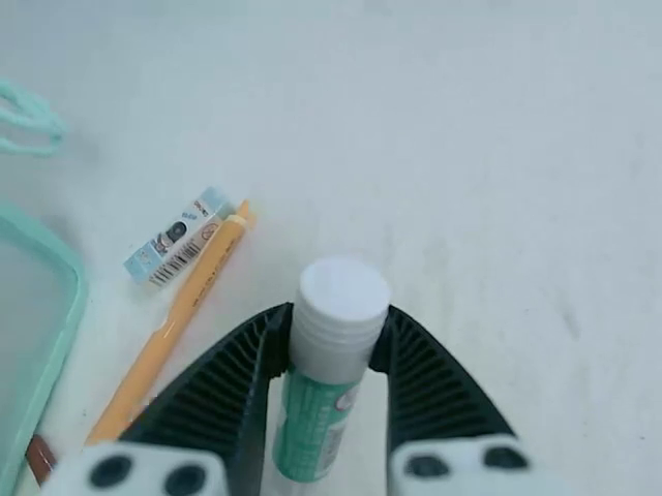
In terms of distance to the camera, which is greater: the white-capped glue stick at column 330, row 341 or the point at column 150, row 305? point at column 150, row 305
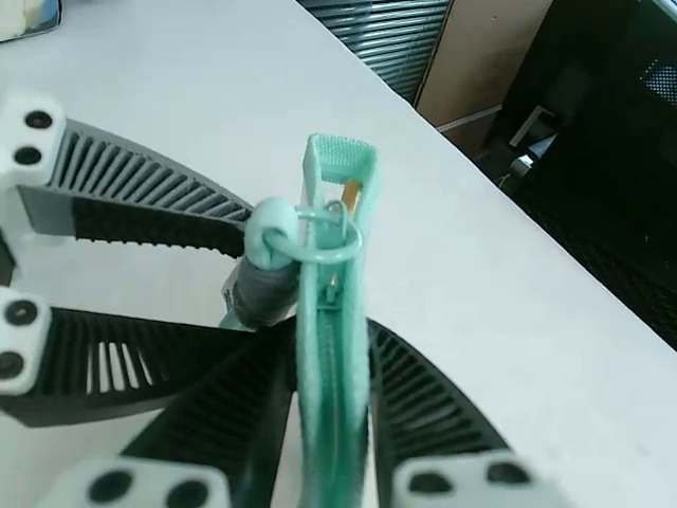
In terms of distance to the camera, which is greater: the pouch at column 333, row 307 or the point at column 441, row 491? pouch at column 333, row 307
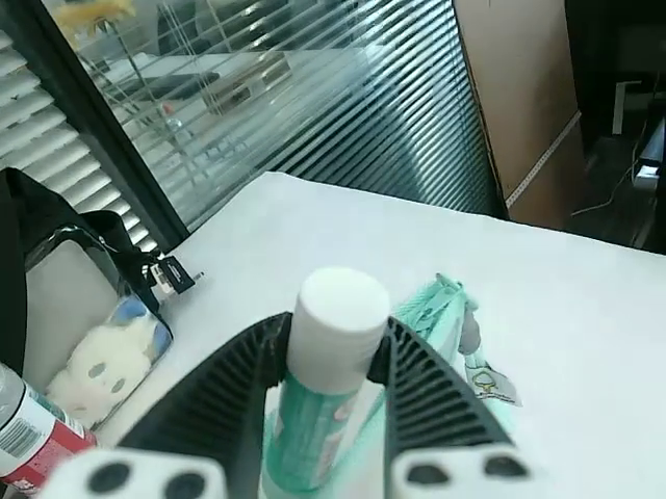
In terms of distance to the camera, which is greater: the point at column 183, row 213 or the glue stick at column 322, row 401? point at column 183, row 213
